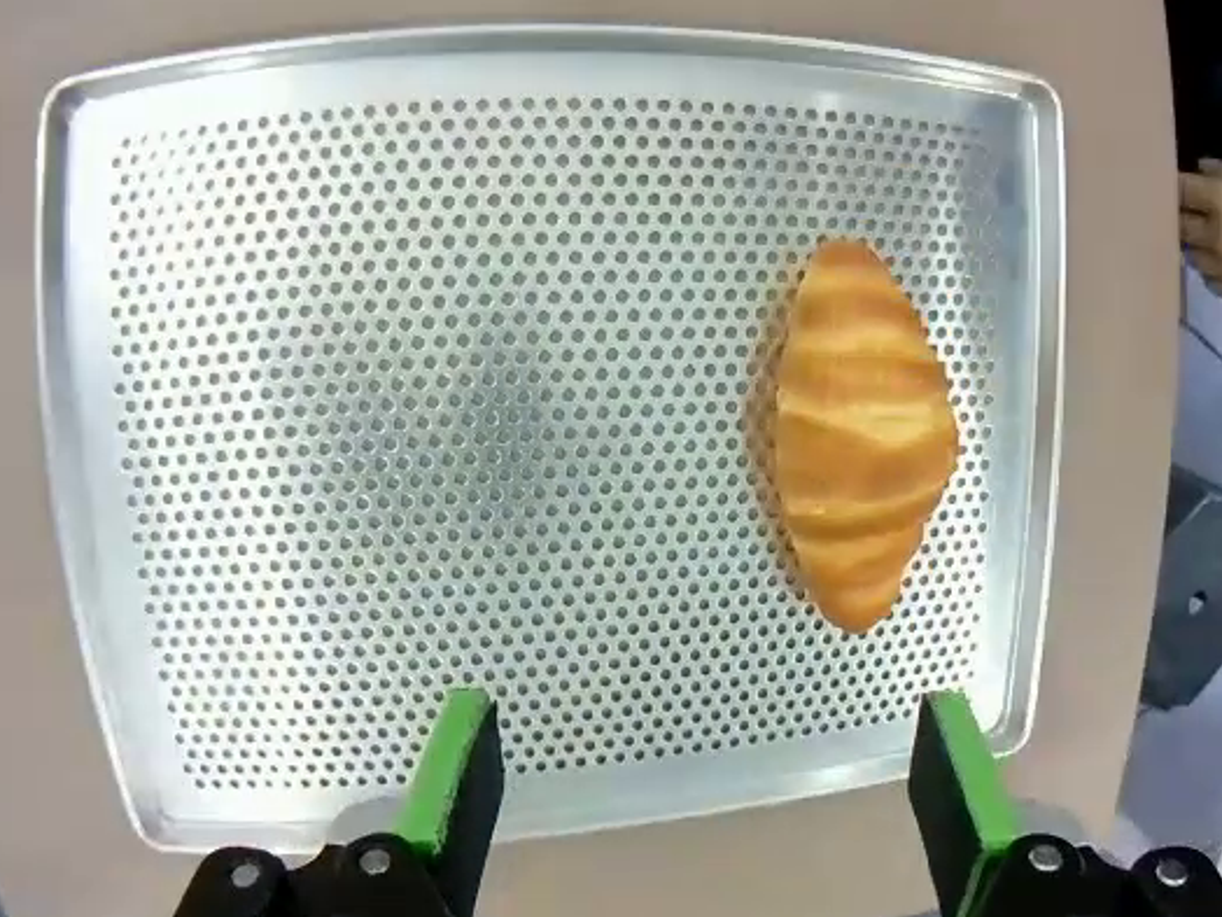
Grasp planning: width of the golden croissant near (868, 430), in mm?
Somewhere near 65 millimetres.

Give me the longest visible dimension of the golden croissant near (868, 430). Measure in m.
Roughly 0.141 metres at its longest.

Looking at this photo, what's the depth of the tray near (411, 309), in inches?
About 11.0 inches from the camera.

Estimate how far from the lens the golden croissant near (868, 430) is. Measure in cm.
27.8 centimetres.

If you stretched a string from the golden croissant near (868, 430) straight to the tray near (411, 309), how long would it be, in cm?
16.3 centimetres

